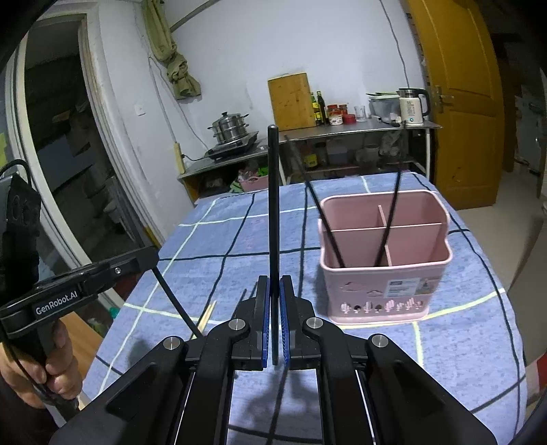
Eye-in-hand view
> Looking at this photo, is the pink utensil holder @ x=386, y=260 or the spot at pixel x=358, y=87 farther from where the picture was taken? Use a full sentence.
Between the pink utensil holder @ x=386, y=260 and the spot at pixel x=358, y=87, the greater distance from the camera belongs to the spot at pixel x=358, y=87.
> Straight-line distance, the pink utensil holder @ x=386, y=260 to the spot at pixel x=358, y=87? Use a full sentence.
The segment joining the pink utensil holder @ x=386, y=260 and the spot at pixel x=358, y=87 has a length of 158.0 centimetres.
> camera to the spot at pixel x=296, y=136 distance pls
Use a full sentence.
The scene depth at the spot at pixel x=296, y=136 is 122.4 centimetres.
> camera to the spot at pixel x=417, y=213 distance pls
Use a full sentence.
The scene depth at the spot at pixel x=417, y=213 is 22.3 centimetres.
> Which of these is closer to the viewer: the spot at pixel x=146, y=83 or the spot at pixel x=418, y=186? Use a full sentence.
Comparing how far the spot at pixel x=146, y=83 and the spot at pixel x=418, y=186 are from the camera, the nearer is the spot at pixel x=418, y=186.
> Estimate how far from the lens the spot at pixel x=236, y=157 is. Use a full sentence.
Seen from the camera, the spot at pixel x=236, y=157 lies at a depth of 125.7 centimetres.
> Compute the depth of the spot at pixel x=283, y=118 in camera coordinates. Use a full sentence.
Relative to the camera, the spot at pixel x=283, y=118 sits at a depth of 144.6 centimetres.
